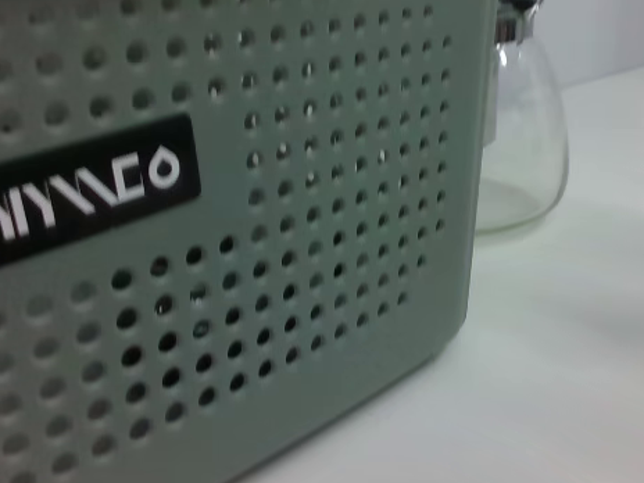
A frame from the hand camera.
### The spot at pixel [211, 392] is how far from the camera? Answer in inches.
Close to 9.2 inches.

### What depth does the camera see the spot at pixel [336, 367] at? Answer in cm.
Approximately 26.8 centimeters.

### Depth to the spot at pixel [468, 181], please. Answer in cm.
29.7 centimeters, roughly.

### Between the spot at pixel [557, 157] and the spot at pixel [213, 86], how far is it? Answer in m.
0.290 meters or so.

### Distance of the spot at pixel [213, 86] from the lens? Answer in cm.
The spot at pixel [213, 86] sits about 20.7 centimeters away.

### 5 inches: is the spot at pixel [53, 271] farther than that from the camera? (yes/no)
Yes

